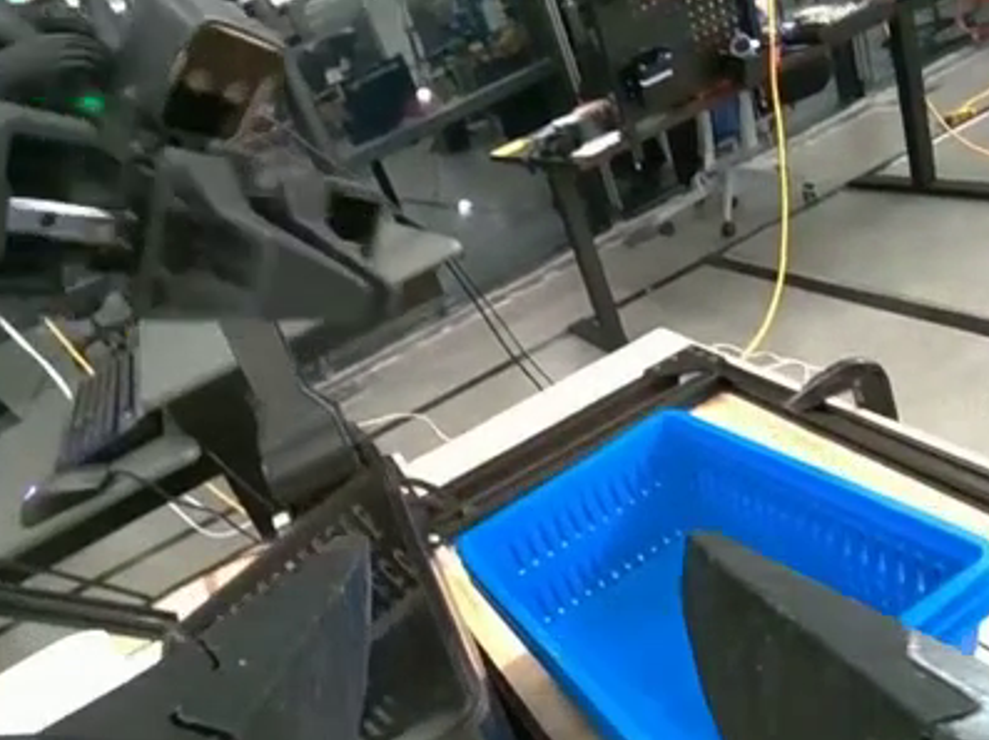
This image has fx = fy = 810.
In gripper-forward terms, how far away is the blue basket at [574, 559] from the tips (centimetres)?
20.6

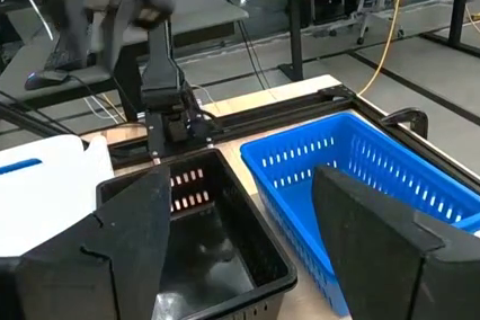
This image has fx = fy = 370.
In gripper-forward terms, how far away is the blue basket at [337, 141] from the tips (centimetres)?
22.7

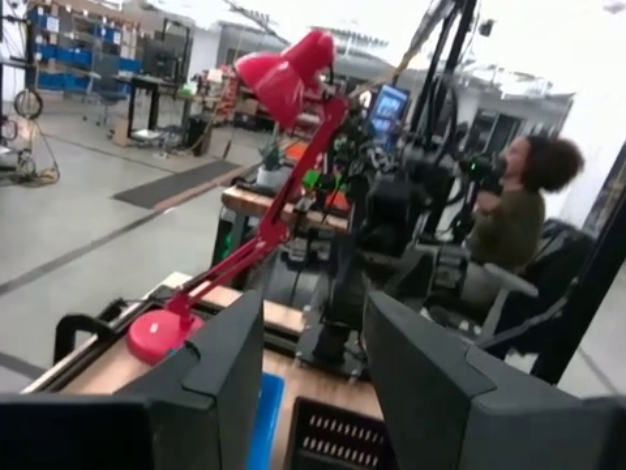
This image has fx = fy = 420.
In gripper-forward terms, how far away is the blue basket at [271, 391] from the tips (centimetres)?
23.8

